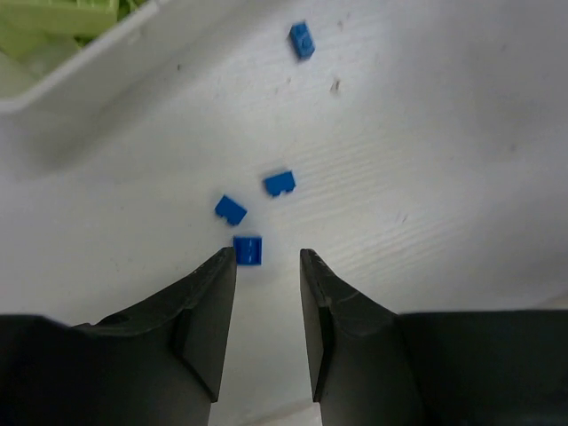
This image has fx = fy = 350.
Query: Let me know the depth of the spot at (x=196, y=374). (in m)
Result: I'd say 0.085 m.
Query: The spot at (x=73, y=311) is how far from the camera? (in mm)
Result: It's roughly 188 mm from the lens.
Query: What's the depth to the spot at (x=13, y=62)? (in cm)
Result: I'd estimate 17.0 cm.
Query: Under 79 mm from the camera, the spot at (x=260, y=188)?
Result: No.
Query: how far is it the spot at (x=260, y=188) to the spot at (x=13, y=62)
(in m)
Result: Straight line: 0.137 m.
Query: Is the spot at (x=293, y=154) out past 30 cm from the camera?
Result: No.
